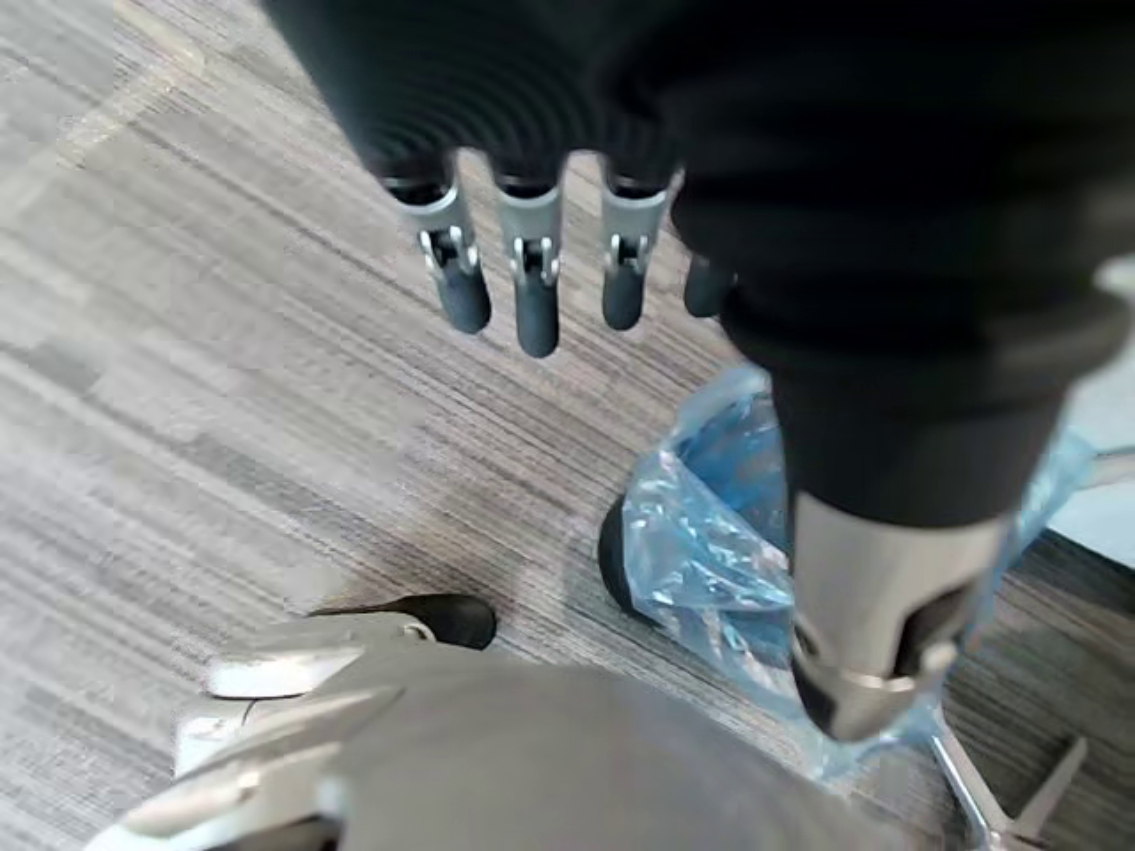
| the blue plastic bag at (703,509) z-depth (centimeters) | 32 |
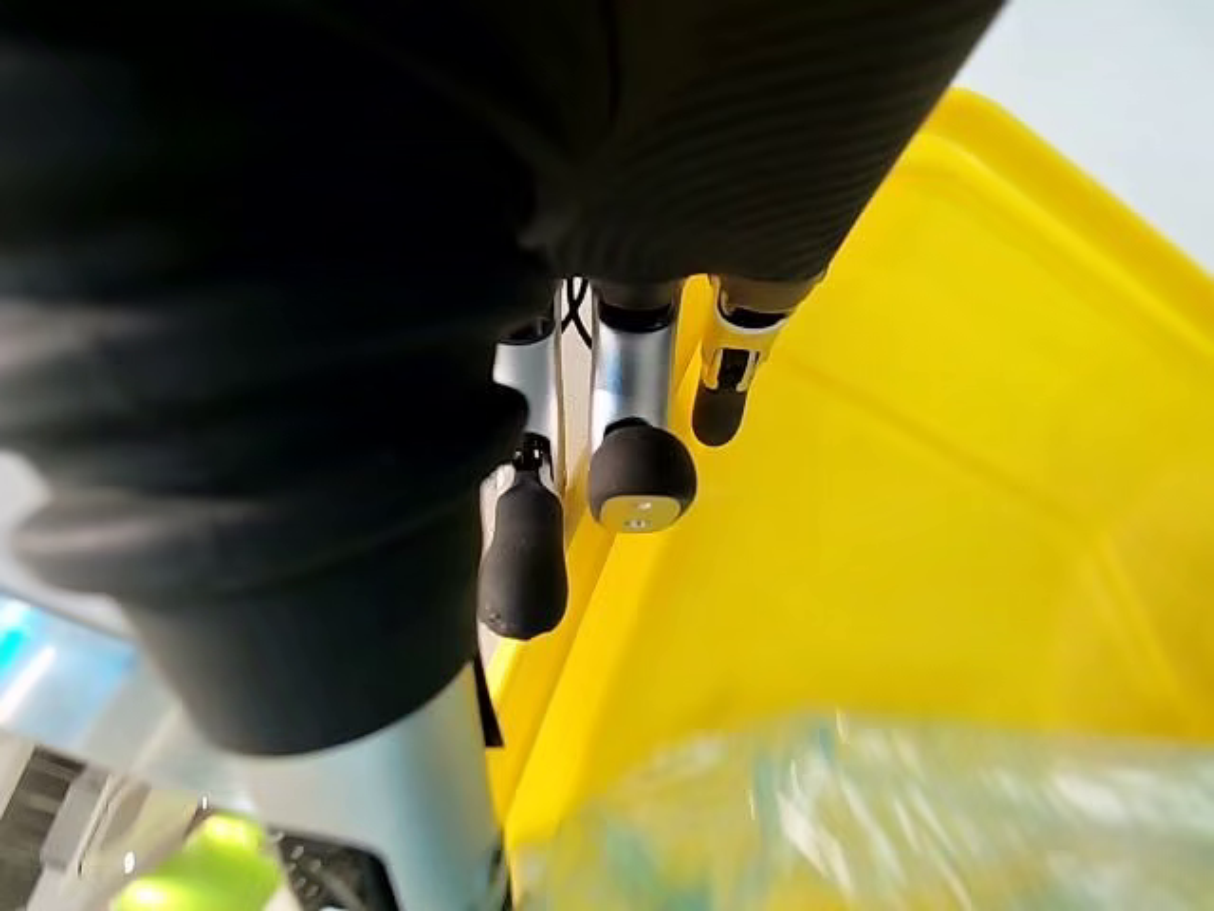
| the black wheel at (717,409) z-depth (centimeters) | 15 |
